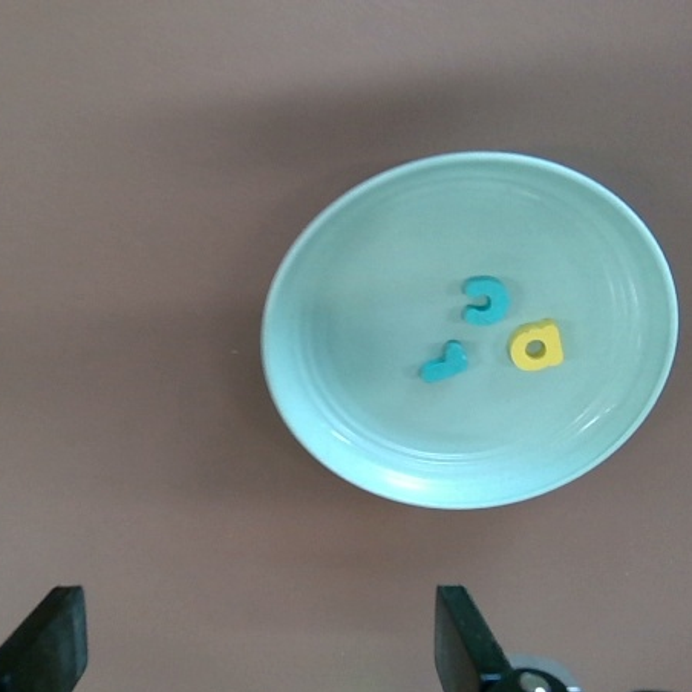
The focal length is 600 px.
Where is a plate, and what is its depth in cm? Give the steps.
Pixel: (469, 328)
Endpoints: (261, 331), (677, 331)
Size in the image = 677 - 261 = 416 px
Physical size ≈ 19.4 cm
Distance from the camera = focal length * physical size / size in the image = 600 * 19.4 / 416 = 28.0 cm
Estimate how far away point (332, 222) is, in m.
0.27
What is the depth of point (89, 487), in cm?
40.2
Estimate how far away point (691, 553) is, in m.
0.36
